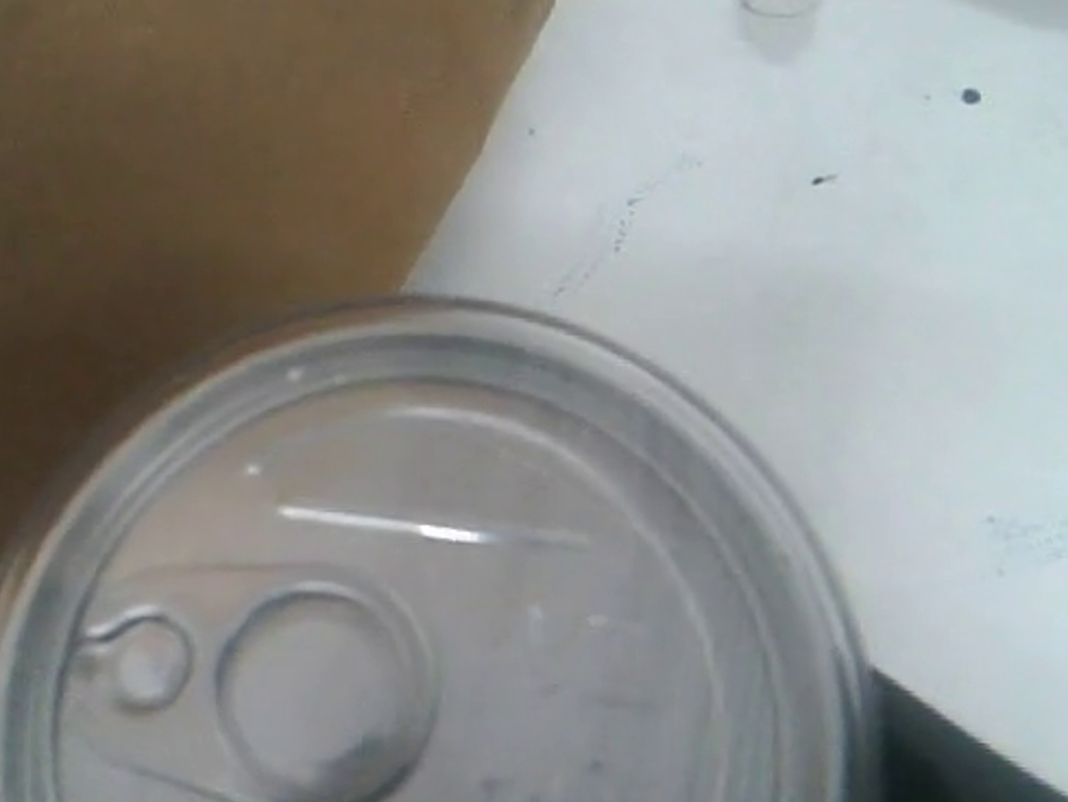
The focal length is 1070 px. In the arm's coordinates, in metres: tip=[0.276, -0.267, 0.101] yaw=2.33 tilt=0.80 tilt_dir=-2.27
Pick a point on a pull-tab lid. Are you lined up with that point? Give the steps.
Pull-tab lid: pixel (423, 670)
Spot straight below the gripper: (432, 713)
Error right in the picture ≈ 0.002 m
Error up in the picture ≈ -0.002 m
Picture right, in the arm's axes = (cos(yaw), sin(yaw)) = (cos(2.33), sin(2.33)) = (-0.688, 0.725)
Picture up, in the arm's axes = (-sin(yaw), cos(yaw)) = (-0.725, -0.688)
Move = error right × picture right + error up × picture up = 0.002 × (-0.688, 0.725) + (-0.002) × (-0.725, -0.688) = (0.000, 0.003) m
New position = tip + move = (0.276, -0.267) + (0.000, 0.003) = (0.276, -0.264) m
Length of the move = √(0.000² + 0.003²) = 0.003 m
Lined up (within 0.02 m)? 0.003 < 0.02, so yes
